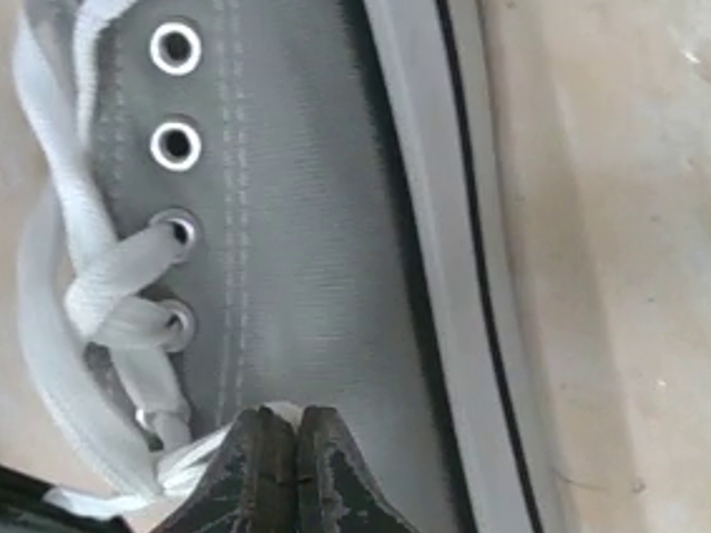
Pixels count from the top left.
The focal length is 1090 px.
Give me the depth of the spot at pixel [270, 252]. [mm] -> 193 millimetres
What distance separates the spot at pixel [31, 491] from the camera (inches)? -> 9.7 inches
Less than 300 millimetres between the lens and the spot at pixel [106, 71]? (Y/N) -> Y
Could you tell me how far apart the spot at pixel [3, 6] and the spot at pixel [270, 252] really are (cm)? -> 17.8 centimetres
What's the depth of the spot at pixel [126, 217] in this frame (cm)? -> 19.4 centimetres
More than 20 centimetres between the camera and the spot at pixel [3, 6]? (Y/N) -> Y
